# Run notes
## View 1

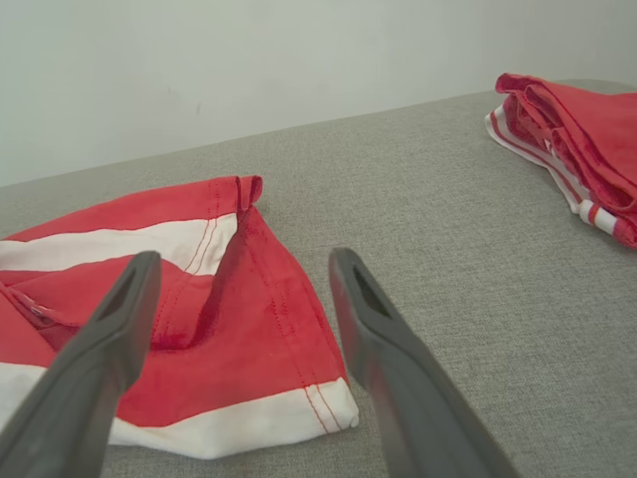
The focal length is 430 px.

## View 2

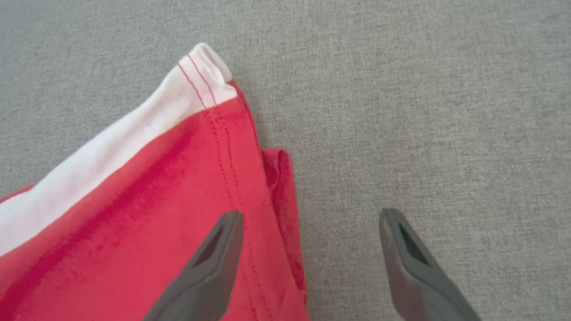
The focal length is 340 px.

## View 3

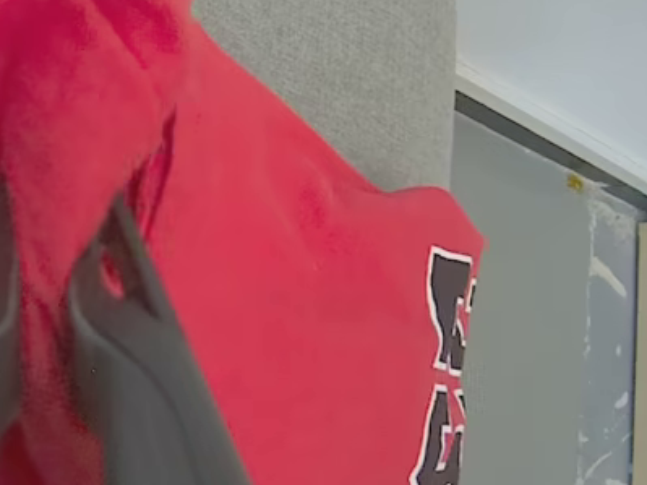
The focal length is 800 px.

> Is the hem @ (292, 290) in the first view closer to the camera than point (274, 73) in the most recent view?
Yes
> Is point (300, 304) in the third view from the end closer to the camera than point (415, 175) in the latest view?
Yes
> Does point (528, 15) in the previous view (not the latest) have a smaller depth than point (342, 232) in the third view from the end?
Yes
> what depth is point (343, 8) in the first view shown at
566 mm
